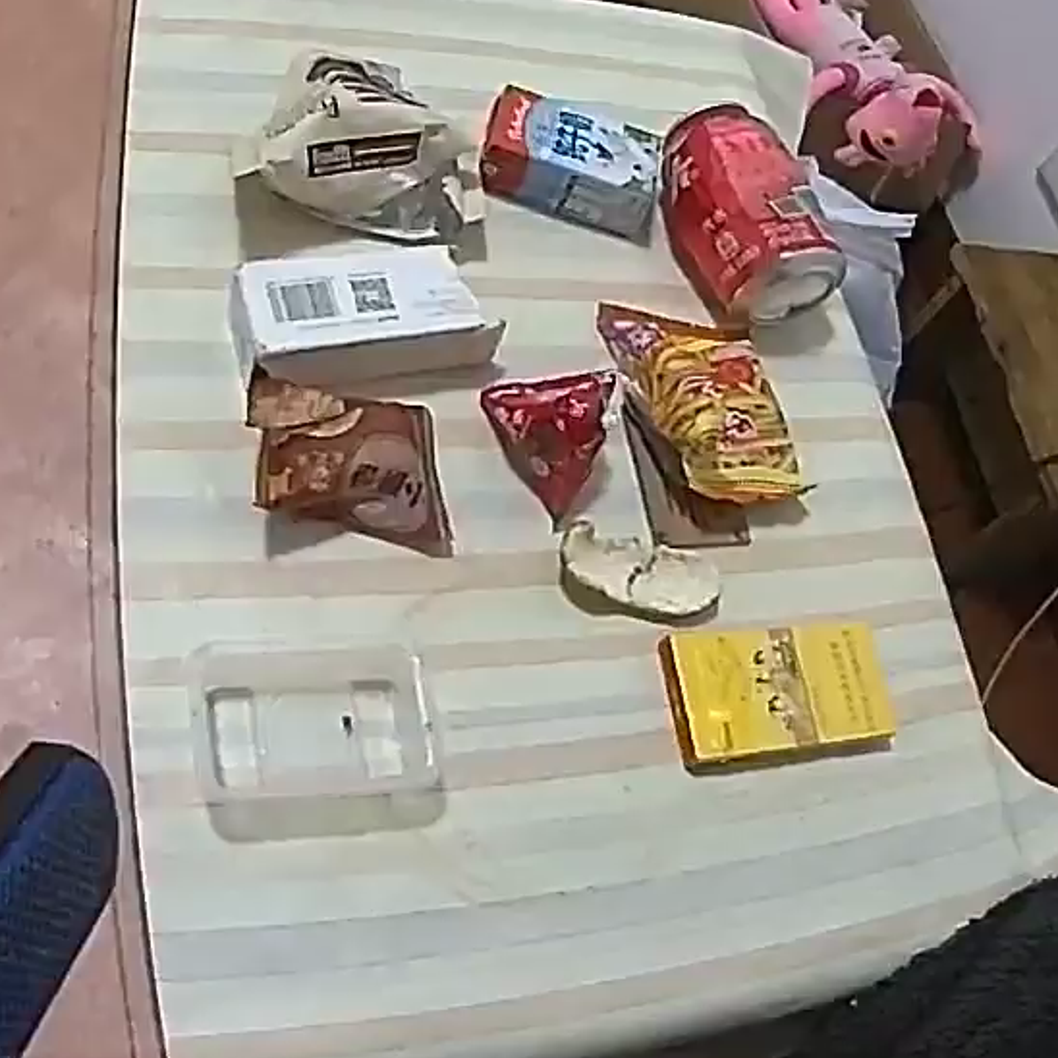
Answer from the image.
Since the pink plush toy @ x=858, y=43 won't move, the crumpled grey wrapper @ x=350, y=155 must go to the right in the image to meet it.
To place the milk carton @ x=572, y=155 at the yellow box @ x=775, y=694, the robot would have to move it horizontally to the right in the image.
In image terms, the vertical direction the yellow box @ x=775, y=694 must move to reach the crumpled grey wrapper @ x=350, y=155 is up.
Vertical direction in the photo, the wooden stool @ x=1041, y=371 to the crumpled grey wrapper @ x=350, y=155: up.
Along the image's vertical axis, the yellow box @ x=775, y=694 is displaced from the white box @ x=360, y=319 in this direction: down.
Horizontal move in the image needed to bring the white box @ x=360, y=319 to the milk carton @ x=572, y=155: right.
